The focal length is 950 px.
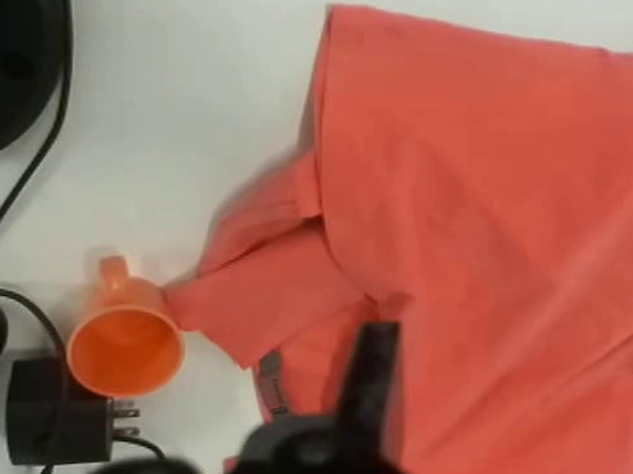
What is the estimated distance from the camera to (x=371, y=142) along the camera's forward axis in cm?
48.0

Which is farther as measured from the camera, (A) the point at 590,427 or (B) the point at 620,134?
(A) the point at 590,427

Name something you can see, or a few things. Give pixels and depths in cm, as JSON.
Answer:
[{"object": "orange mug", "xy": [125, 351], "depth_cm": 54.1}]

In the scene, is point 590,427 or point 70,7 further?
point 590,427

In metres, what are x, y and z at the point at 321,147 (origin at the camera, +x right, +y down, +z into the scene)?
(0.003, -0.045, 0.479)

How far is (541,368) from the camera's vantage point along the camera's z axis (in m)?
0.55

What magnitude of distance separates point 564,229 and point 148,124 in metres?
0.22

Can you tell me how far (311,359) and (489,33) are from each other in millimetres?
226

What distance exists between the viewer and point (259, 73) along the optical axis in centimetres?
49.0

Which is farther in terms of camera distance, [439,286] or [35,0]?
[439,286]

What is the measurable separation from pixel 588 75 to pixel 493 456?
0.25m

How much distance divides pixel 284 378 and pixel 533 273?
0.576 ft

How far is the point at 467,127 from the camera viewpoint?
47.9 cm

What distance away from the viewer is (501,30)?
18.64 inches

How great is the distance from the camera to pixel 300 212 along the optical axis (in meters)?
0.49

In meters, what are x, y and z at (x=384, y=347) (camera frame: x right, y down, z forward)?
(0.010, 0.017, 0.144)

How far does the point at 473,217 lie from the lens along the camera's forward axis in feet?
1.61

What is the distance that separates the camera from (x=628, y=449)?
1.914 feet
